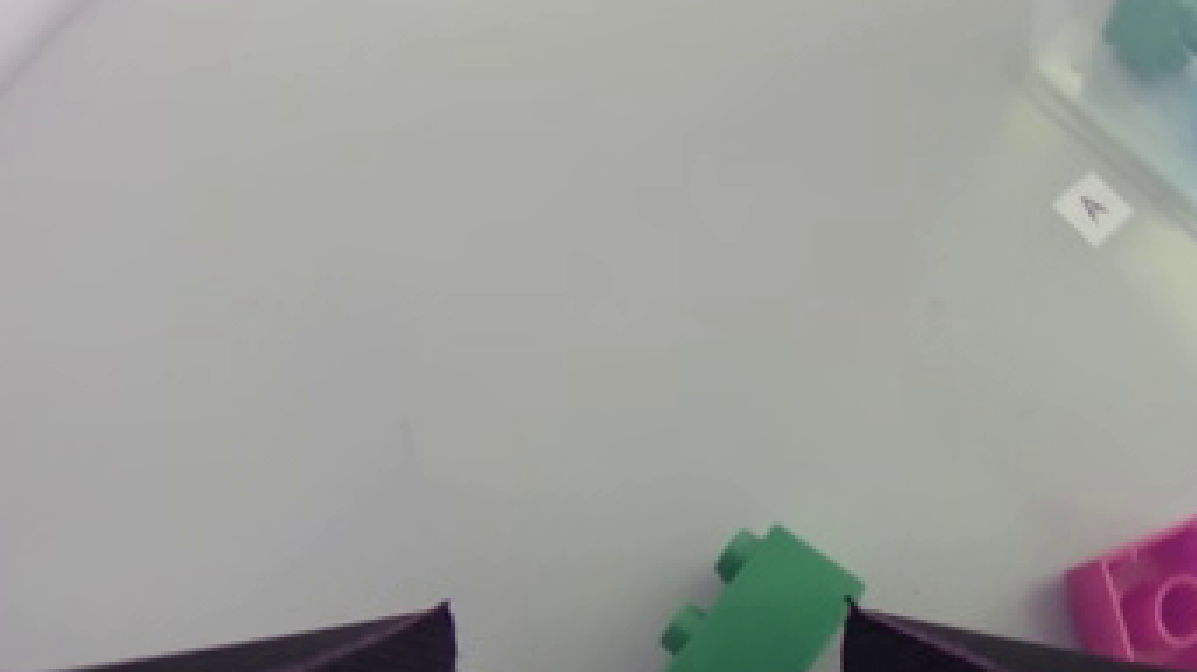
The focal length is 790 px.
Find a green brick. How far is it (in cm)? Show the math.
Position in the image: (743, 649)
Edges: (719, 596), (811, 665)
Size in pixels = √((811 − 719)² + (665 − 596)²) = 115 px
True size ≈ 1.9 cm
Distance = focal length × true size / size in pixels = 790 × 1.9 / 115 = 13.1 cm
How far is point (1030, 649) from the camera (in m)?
0.07
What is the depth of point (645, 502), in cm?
16.6
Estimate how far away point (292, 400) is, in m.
0.19
